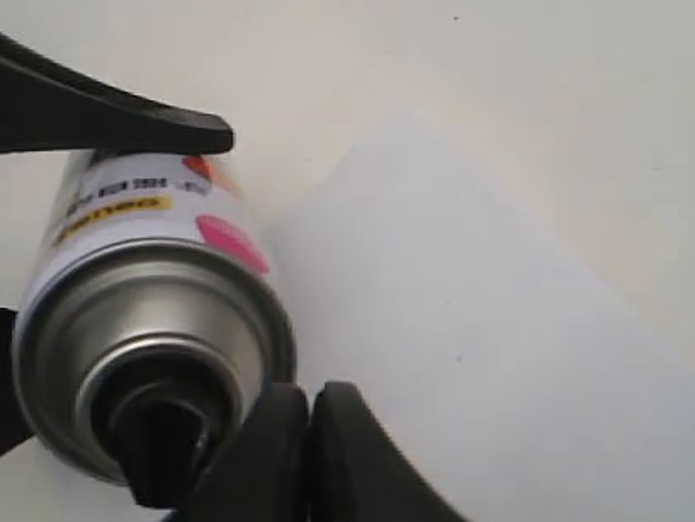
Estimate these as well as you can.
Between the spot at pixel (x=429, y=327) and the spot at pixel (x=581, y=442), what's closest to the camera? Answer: The spot at pixel (x=581, y=442), by the look of it.
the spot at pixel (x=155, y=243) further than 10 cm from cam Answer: Yes
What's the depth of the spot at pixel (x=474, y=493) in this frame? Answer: 26.8 cm or so.
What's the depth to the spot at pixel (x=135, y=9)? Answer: Looks like 52.9 cm.
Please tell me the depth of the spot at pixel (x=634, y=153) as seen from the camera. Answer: 30.1 cm or so.
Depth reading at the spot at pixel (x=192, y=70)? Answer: About 46.1 cm from the camera.
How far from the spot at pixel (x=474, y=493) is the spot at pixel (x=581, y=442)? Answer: roughly 3.7 cm
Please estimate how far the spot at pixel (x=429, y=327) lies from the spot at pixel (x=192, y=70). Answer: About 23.3 cm apart.
